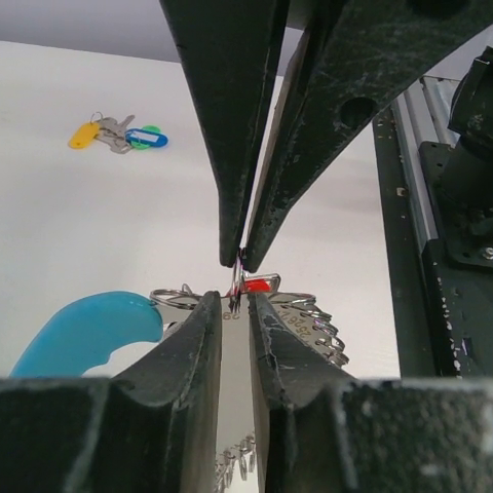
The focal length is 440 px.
Ignoring the half of the frame that the yellow key at [84, 136] is missing from, which half remains to look at, right or left? Format: JSON -> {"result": "left"}
In the camera view, is neither 'the gripper is right of the blue segment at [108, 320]' nor 'the blue segment is left of the gripper' false? Format: JSON -> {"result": "yes"}
Would moving the gripper left in the camera's view bring it closer to the yellow key at [84, 136]? Format: JSON -> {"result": "yes"}
Would the blue segment need a longer hook than the yellow key at [84, 136] to pull it in to the camera? Format: JSON -> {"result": "no"}
A helper must lay a rope straight from the camera to one object. Which requires the longest rope, the blue segment or the yellow key at [84, 136]? Format: JSON -> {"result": "the yellow key"}
If the camera had to face the blue segment squarely, which way would it rotate, left or right? Format: JSON -> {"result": "left"}
